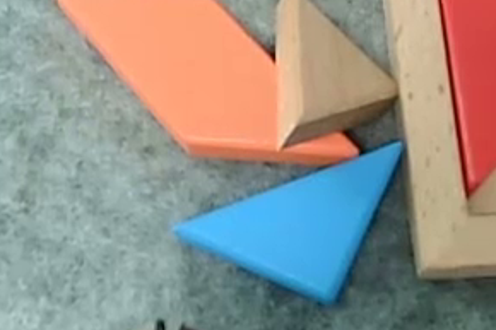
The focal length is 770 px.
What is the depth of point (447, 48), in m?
0.15
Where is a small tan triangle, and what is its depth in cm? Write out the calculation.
Location: (320, 76)
Edges: (276, 67), (378, 65)
Size in the image = √((378 − 276)² + (67 − 65)²) = 102 px
Actual size ≈ 2.1 cm
Distance = focal length × actual size / size in the image = 770 × 2.1 / 102 = 15.9 cm
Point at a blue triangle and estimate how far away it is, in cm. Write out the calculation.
Location: (298, 223)
Edges: (285, 183), (330, 303)
Size in the image = √((330 − 285)² + (303 − 183)²) = 128 px
Actual size ≈ 2.5 cm
Distance = focal length × actual size / size in the image = 770 × 2.5 / 128 = 15.0 cm
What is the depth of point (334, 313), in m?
0.15
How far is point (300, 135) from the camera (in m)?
0.15
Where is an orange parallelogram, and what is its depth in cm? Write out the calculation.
Location: (185, 69)
Edges: (156, 119), (247, 31)
Size in the image = √((247 − 156)² + (119 − 31)²) = 127 px
Actual size ≈ 2.6 cm
Distance = focal length × actual size / size in the image = 770 × 2.6 / 127 = 15.8 cm
